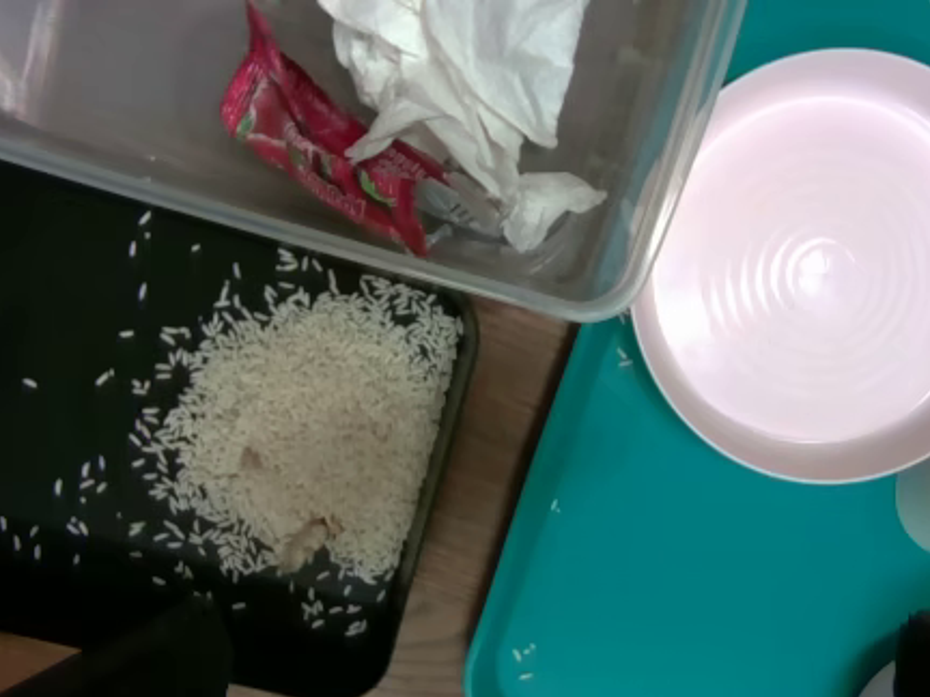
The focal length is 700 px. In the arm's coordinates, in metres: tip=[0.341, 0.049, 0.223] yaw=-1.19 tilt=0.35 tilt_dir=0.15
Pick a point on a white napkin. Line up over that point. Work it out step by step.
White napkin: at (461, 63)
Going straight down, the gripper lands at: (522, 406)
Error right in the image ≈ -0.024 m
Error up in the image ≈ 0.131 m
Image right, in the arm's axes = (cos(yaw), sin(yaw)) = (cos(-1.19), sin(-1.19)) = (0.372, -0.928)
Image up, in the arm's axes = (-sin(yaw), cos(yaw)) = (0.928, 0.372)
Move = error right × image right + error up × image up = -0.024 × (0.372, -0.928) + 0.131 × (0.928, 0.372) = (0.113, 0.071) m
Target = tip + move = (0.341, 0.049) + (0.113, 0.071) = (0.454, 0.120) m
Length of the move = √(0.113² + 0.071²) = 0.133 m
Lined up before moving (within 0.02 m)? 0.133 ≥ 0.02, so no
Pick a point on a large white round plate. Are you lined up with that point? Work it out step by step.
Large white round plate: at (838, 300)
Going straight down, the gripper lands at: (522, 406)
Error right in the image ≈ 0.145 m
Error up in the image ≈ 0.051 m
Image right, in the arm's axes = (cos(yaw), sin(yaw)) = (cos(-1.19), sin(-1.19)) = (0.372, -0.928)
Image up, in the arm's axes = (-sin(yaw), cos(yaw)) = (0.928, 0.372)
Move = error right × image right + error up × image up = 0.145 × (0.372, -0.928) + 0.051 × (0.928, 0.372) = (0.101, -0.116) m
Target = tip + move = (0.341, 0.049) + (0.101, -0.116) = (0.442, -0.067) m
Length of the move = √(0.101² + (-0.116)²) = 0.154 m
Lined up (within 0.02 m)? 0.154 ≥ 0.02, so no
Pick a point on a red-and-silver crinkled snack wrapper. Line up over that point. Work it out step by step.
Red-and-silver crinkled snack wrapper: at (278, 110)
Going straight down, the gripper lands at: (522, 406)
Error right in the image ≈ -0.091 m
Error up in the image ≈ 0.115 m
Image right, in the arm's axes = (cos(yaw), sin(yaw)) = (cos(-1.19), sin(-1.19)) = (0.372, -0.928)
Image up, in the arm's axes = (-sin(yaw), cos(yaw)) = (0.928, 0.372)
Move = error right × image right + error up × image up = -0.091 × (0.372, -0.928) + 0.115 × (0.928, 0.372) = (0.073, 0.127) m
Target = tip + move = (0.341, 0.049) + (0.073, 0.127) = (0.414, 0.176) m
Length of the move = √(0.073² + 0.127²) = 0.146 m
Lined up before moving (within 0.02 m)? 0.146 ≥ 0.02, so no
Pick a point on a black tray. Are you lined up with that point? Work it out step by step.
Black tray: at (1, 237)
Going straight down, the gripper lands at: (522, 406)
Error right in the image ≈ -0.220 m
Error up in the image ≈ 0.071 m
Image right, in the arm's axes = (cos(yaw), sin(yaw)) = (cos(-1.19), sin(-1.19)) = (0.372, -0.928)
Image up, in the arm's axes = (-sin(yaw), cos(yaw)) = (0.928, 0.372)
Move = error right × image right + error up × image up = -0.220 × (0.372, -0.928) + 0.071 × (0.928, 0.372) = (-0.016, 0.231) m
Target = tip + move = (0.341, 0.049) + (-0.016, 0.231) = (0.325, 0.280) m
Length of the move = √((-0.016)² + 0.231²) = 0.232 m
Lined up (within 0.02 m)? 0.232 ≥ 0.02, so no
